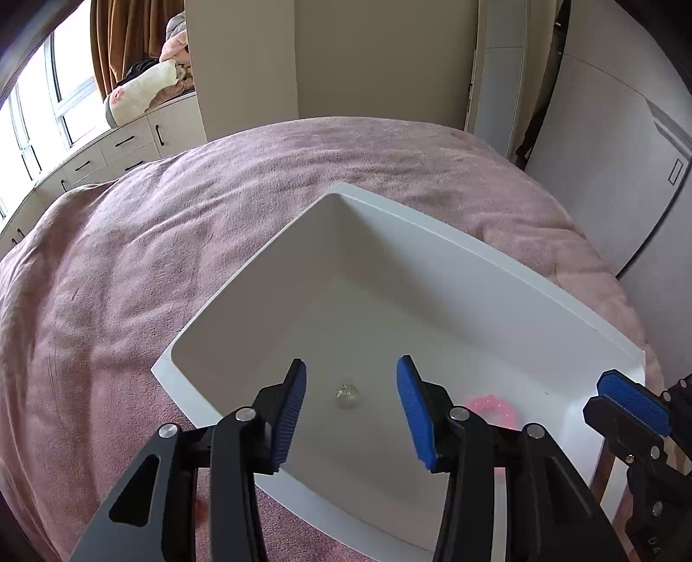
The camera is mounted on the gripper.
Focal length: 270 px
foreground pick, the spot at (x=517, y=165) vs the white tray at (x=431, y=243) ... white tray at (x=431, y=243)
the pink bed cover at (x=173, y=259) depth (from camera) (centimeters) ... 26.0
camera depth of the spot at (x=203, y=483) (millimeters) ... 146
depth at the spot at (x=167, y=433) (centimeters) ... 6.1
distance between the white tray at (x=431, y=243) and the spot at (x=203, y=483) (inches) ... 9.7
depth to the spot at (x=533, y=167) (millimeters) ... 1221
